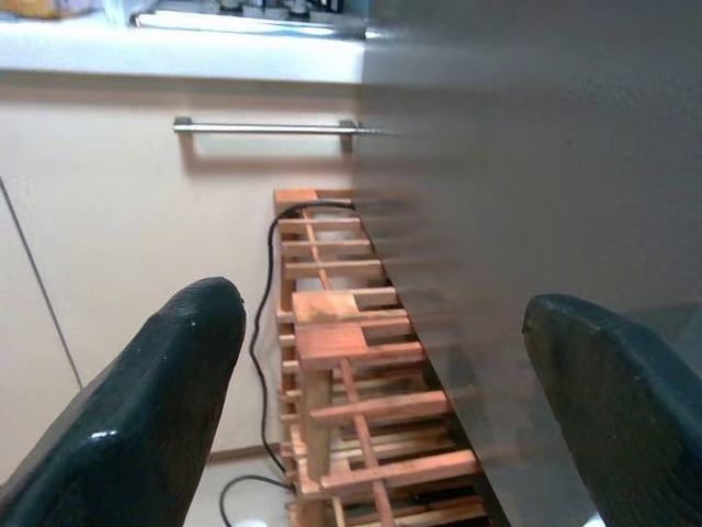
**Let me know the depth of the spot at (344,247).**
461 millimeters

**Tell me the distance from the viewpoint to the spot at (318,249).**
454 millimeters

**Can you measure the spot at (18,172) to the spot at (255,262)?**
277 millimeters

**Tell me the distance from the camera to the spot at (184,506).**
72 millimeters

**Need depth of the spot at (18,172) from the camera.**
467 millimeters

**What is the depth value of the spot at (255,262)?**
596 millimeters

